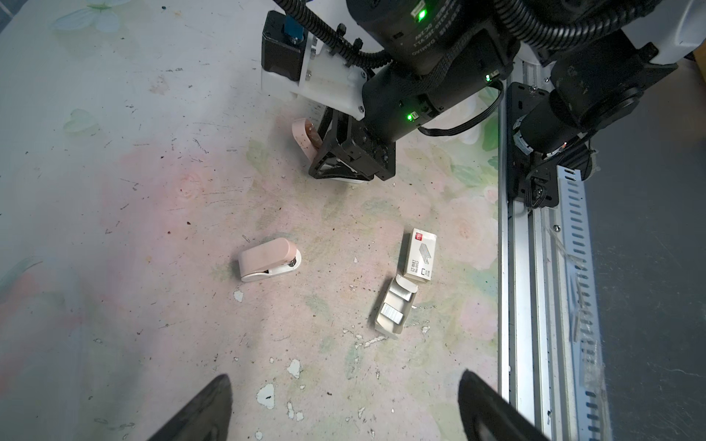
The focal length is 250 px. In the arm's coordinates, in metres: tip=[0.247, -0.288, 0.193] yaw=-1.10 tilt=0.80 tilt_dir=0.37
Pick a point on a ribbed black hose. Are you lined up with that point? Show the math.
Ribbed black hose: at (368, 60)
Going straight down, the gripper lands at: (323, 350)
Offset right in the image ≈ 0.024 m
Offset up in the image ≈ 0.195 m
Image right, in the arm's axes = (cos(yaw), sin(yaw)) = (cos(-1.10), sin(-1.10)) = (0.454, -0.891)
Image up, in the arm's axes = (-sin(yaw), cos(yaw)) = (0.891, 0.454)
Move = offset right × image right + offset up × image up = 0.024 × (0.454, -0.891) + 0.195 × (0.891, 0.454) = (0.185, 0.067) m
Target = tip + move = (0.247, -0.288) + (0.185, 0.067) = (0.432, -0.221) m
Distance to move = √(0.185² + 0.067²) = 0.197 m
Lined up (within 0.02 m)? 0.197 ≥ 0.02, so no
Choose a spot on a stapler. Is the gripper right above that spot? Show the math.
Stapler: at (273, 258)
Going straight down, the gripper lands at: (323, 350)
Offset right in the image ≈ -0.052 m
Offset up in the image ≈ 0.080 m
Image right, in the arm's axes = (cos(yaw), sin(yaw)) = (cos(-1.10), sin(-1.10)) = (0.454, -0.891)
Image up, in the arm's axes = (-sin(yaw), cos(yaw)) = (0.891, 0.454)
Move = offset right × image right + offset up × image up = -0.052 × (0.454, -0.891) + 0.080 × (0.891, 0.454) = (0.048, 0.083) m
Target = tip + move = (0.247, -0.288) + (0.048, 0.083) = (0.295, -0.205) m
Distance to move = √(0.048² + 0.083²) = 0.096 m
Lined up (within 0.02 m)? 0.096 ≥ 0.02, so no
